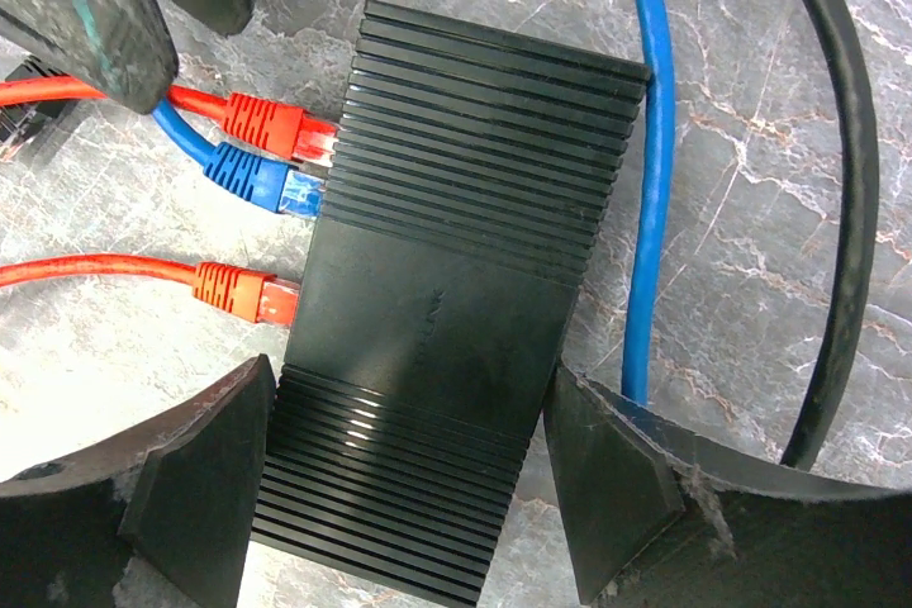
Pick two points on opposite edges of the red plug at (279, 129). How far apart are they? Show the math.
True span ≈ 1.3 cm
Endpoints: (272, 153), (288, 105)
Apparent span = sqrt((288 - 272)^2 + (153 - 105)^2) = 51 px
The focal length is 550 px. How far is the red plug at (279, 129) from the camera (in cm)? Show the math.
Distance = focal length * true span / apparent span = 550 * 1.3 / 51 = 14.0 cm
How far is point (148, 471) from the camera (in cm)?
7.6
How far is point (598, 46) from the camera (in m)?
0.148
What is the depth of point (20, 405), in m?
0.187
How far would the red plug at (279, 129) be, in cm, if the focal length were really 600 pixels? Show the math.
Distance = focal length * true span / apparent span = 600 * 1.3 / 51 = 15.3 cm
